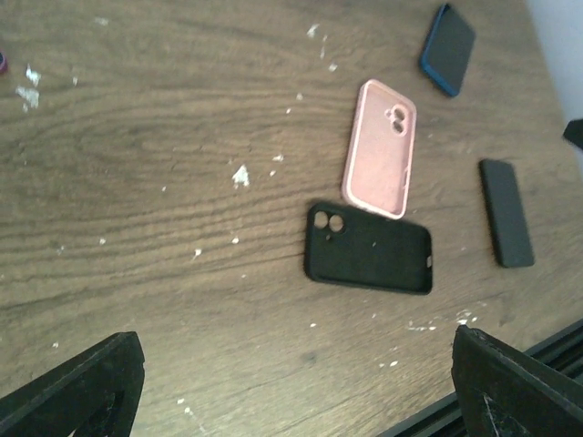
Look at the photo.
the black case at <377, 252> span across: 7.6cm
farther from lens, the black phone at <444, 59> or the black case at <377, 252>: The black phone
